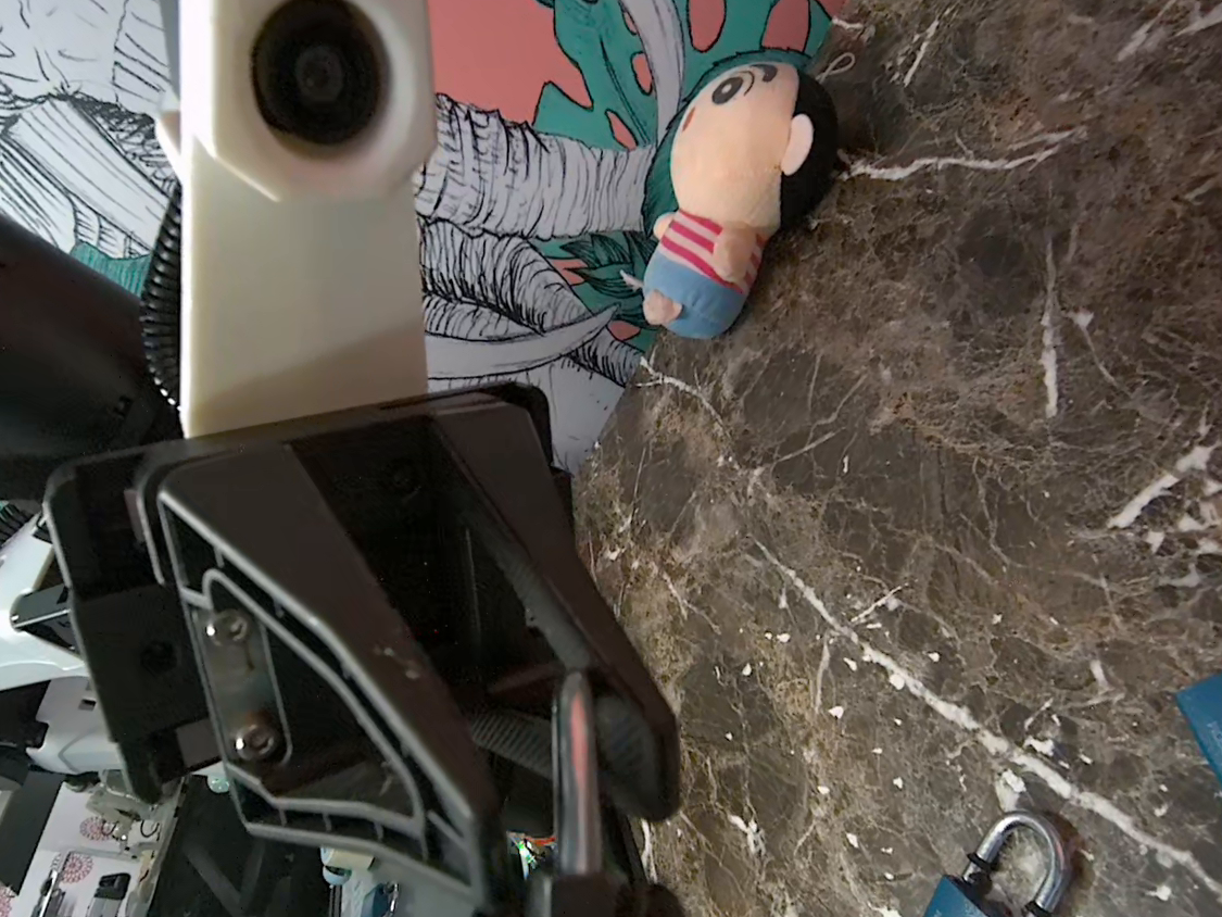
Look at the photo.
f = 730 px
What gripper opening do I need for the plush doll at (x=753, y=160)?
9.1 cm
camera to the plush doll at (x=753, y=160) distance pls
46.4 cm
